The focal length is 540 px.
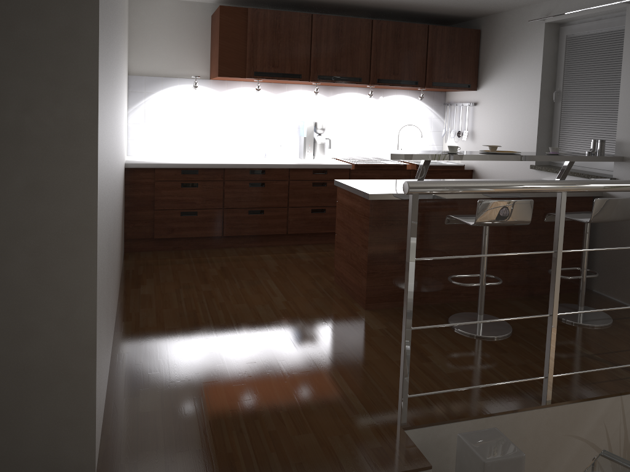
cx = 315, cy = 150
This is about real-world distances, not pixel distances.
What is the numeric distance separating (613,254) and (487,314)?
1.19 meters

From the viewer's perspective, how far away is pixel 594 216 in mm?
3362

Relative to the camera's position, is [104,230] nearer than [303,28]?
Yes

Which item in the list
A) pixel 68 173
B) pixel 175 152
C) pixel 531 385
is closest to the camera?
pixel 68 173

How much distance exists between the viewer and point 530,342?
3.19m

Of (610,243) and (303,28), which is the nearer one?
(610,243)

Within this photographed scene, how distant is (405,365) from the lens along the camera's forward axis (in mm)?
2274

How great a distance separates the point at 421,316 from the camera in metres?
3.54

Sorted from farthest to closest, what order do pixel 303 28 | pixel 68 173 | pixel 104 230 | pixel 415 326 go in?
1. pixel 303 28
2. pixel 415 326
3. pixel 104 230
4. pixel 68 173

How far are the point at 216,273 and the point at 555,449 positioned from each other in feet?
8.57

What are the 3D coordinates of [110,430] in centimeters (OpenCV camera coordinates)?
(-83, 114, 218)

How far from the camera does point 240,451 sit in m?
2.08

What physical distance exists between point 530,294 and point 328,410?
224 cm

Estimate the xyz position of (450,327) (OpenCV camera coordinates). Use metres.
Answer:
(0.85, 1.11, 3.36)

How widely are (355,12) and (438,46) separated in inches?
36.5

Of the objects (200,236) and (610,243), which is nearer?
(610,243)

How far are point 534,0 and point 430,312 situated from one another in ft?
9.41

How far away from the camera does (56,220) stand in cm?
180

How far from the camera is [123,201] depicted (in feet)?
14.5

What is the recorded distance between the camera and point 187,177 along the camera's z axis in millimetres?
4837

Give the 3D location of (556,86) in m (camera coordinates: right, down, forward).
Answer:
(2.14, -0.56, 4.78)

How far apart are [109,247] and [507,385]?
2.06 meters

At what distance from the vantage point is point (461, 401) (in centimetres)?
250
